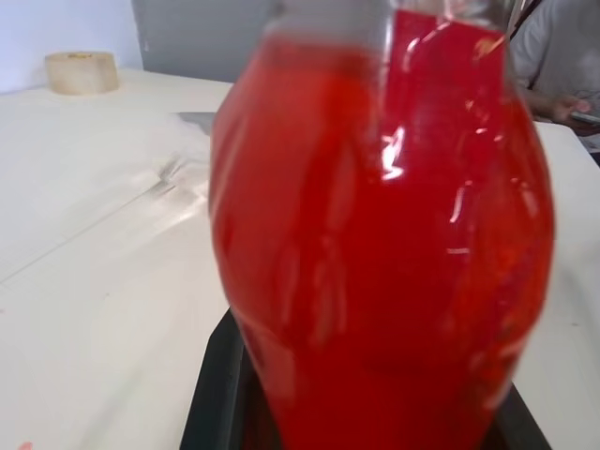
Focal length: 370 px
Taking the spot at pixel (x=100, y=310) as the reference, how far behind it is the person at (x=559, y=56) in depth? Roughly 726 millimetres.
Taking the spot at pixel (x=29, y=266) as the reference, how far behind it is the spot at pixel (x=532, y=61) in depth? Roughly 736 millimetres.
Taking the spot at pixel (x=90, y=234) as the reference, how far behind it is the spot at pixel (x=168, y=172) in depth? Roughly 54 millimetres.
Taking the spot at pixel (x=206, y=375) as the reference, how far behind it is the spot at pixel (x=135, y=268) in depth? Roughly 154 millimetres.
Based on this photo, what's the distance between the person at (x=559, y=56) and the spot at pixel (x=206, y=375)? Roughly 1180 millimetres.
